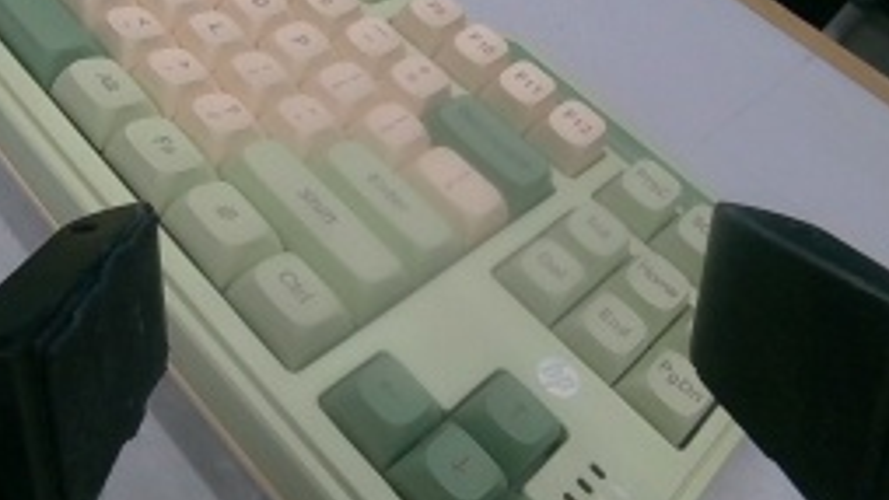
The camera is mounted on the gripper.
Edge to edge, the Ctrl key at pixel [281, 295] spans 2.2 cm.
